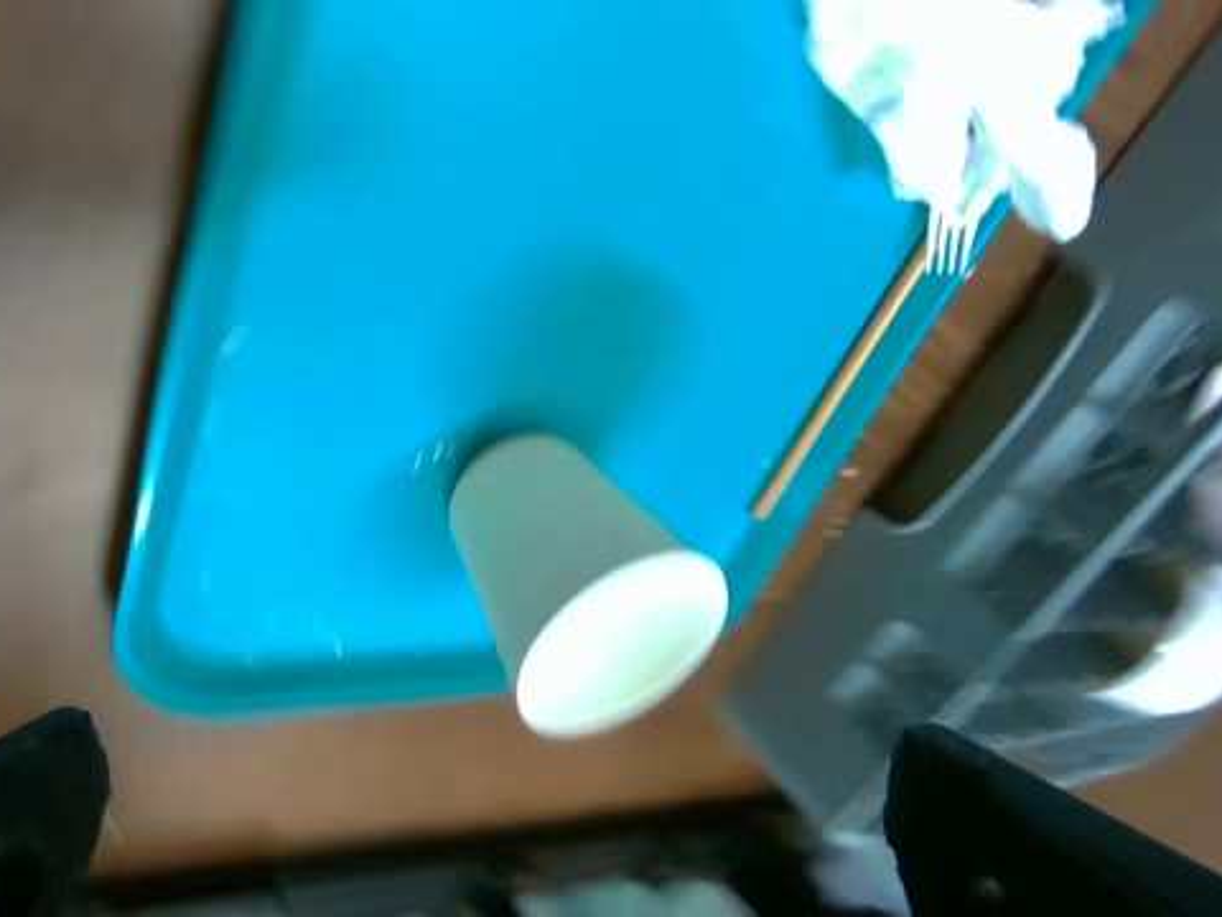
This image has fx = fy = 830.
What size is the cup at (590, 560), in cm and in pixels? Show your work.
Actual span ≈ 10.1 cm
Opposite edges: (544, 436), (645, 708)
Apparent span = √((645 - 544)² + (708 - 436)²) = 290 px
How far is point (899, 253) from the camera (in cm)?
33.8
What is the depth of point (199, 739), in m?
0.332
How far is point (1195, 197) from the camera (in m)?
0.345
